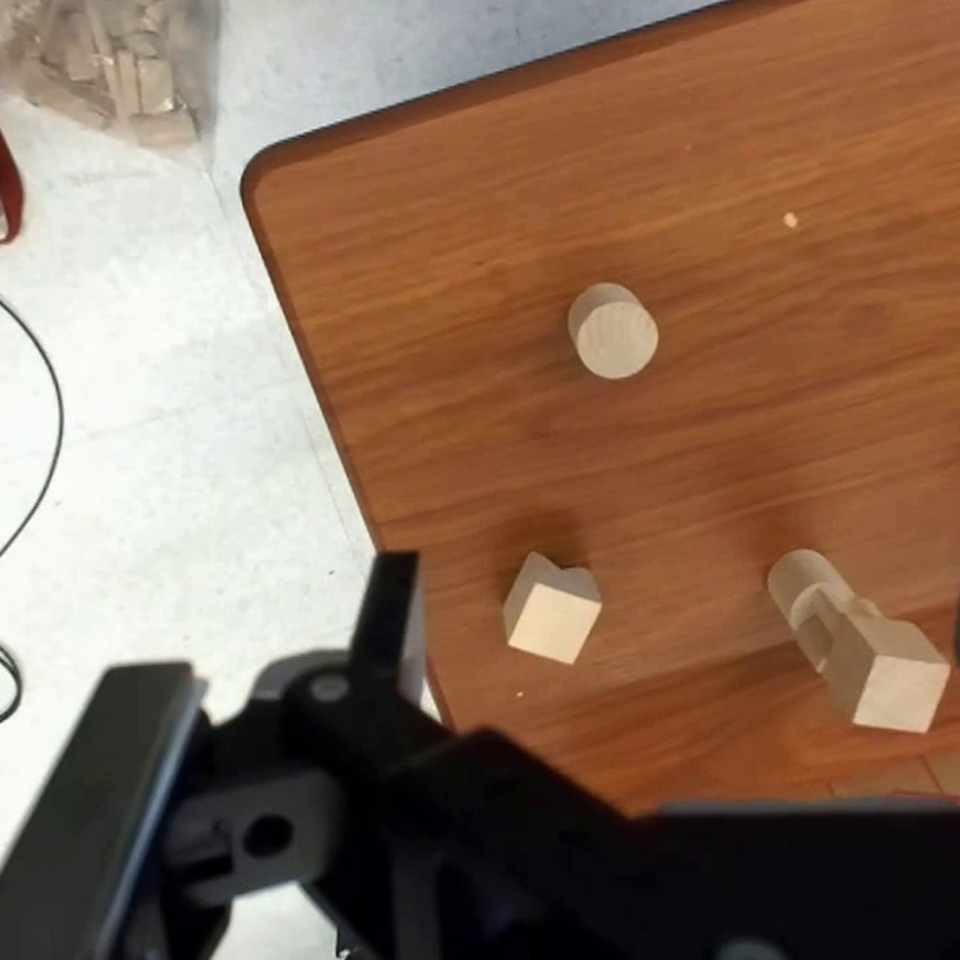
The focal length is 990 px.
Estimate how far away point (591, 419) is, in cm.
39.8
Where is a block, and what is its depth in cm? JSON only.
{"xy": [555, 596], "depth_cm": 39.3}
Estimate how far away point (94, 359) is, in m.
1.092
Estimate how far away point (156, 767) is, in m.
0.097
